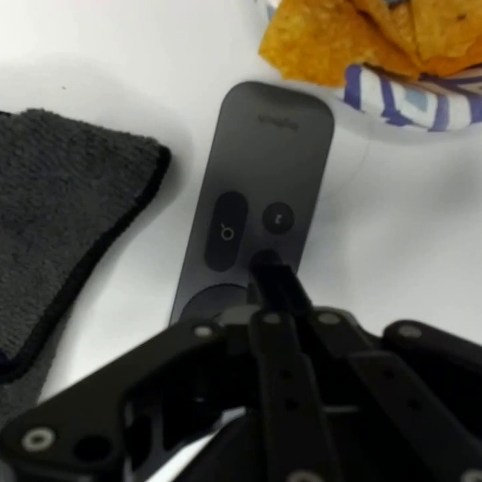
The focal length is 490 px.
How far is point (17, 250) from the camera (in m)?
0.17
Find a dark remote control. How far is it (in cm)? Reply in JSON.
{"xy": [270, 154], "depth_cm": 19.7}
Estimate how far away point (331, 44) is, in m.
0.16
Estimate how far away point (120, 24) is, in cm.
19.0
